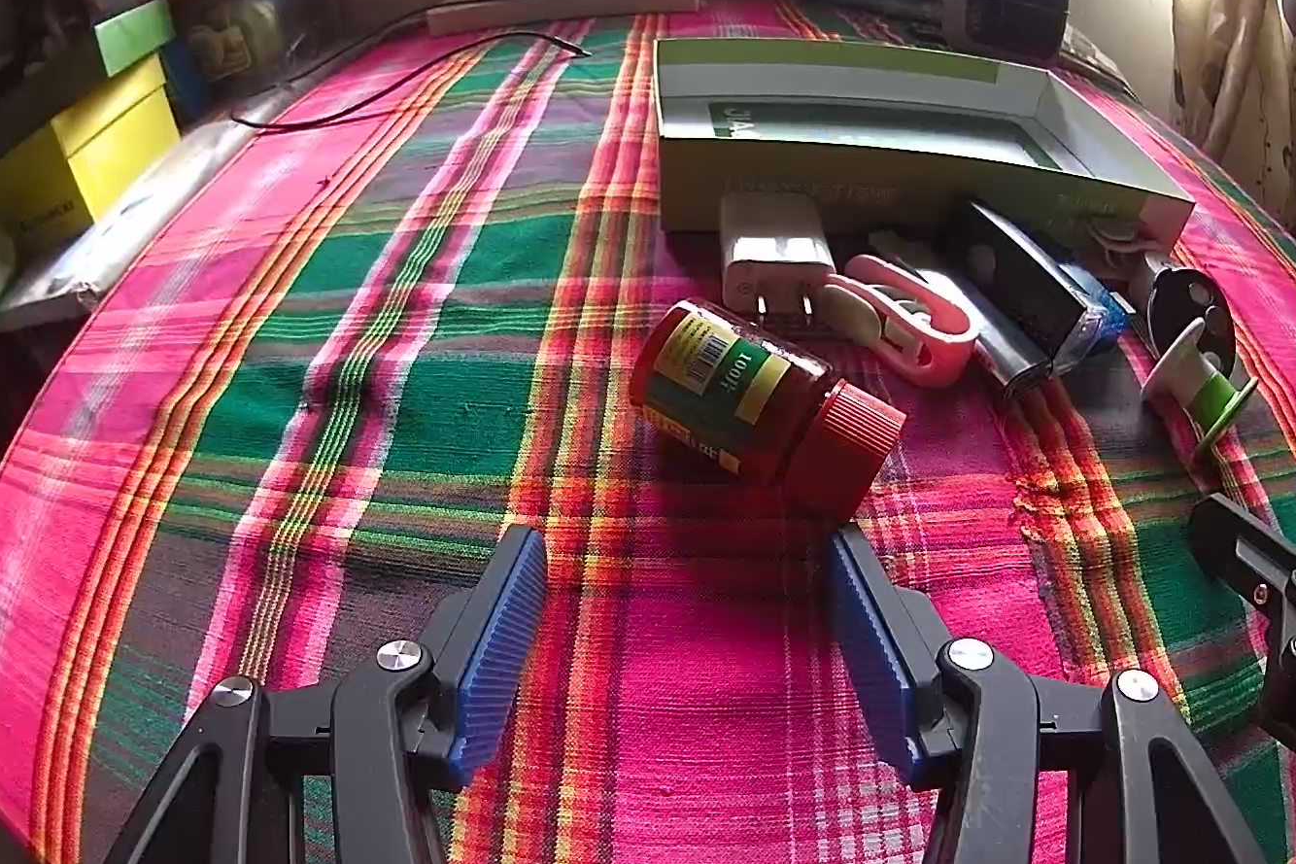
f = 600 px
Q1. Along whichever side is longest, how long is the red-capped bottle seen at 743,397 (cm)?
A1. Around 5.5 centimeters

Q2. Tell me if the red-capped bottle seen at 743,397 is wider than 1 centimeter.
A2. Yes

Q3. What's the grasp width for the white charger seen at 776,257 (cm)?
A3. Around 3.2 centimeters

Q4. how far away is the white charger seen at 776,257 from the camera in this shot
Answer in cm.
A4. Around 16.8 centimeters

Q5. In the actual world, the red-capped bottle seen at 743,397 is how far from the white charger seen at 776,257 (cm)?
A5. Around 6.3 centimeters

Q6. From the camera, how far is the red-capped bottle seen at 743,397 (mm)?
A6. Around 121 millimeters

